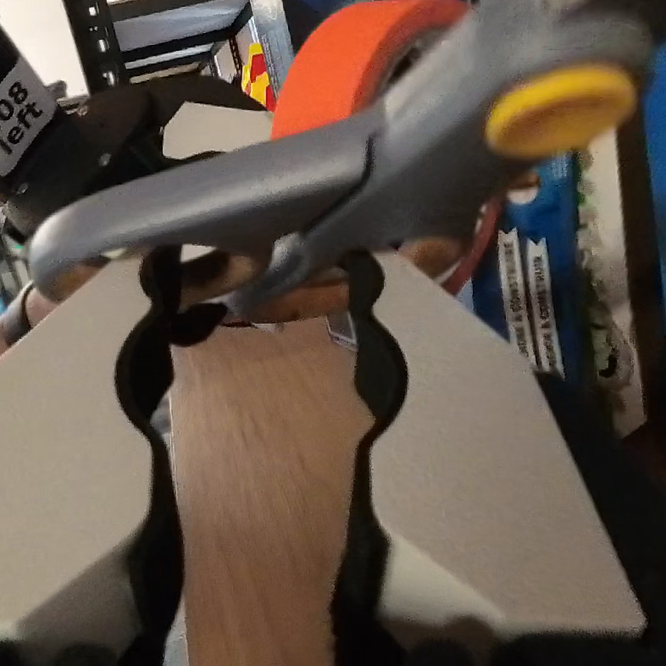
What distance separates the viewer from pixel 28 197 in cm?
24.4

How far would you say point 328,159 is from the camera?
0.106 m

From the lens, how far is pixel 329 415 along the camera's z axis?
367 millimetres

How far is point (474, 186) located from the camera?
0.109 m

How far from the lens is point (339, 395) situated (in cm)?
38.8

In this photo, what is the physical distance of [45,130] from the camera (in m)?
0.259

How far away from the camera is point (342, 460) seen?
32.0cm

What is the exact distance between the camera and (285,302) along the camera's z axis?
0.554ft

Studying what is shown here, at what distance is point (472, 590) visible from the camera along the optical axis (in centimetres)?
6.9
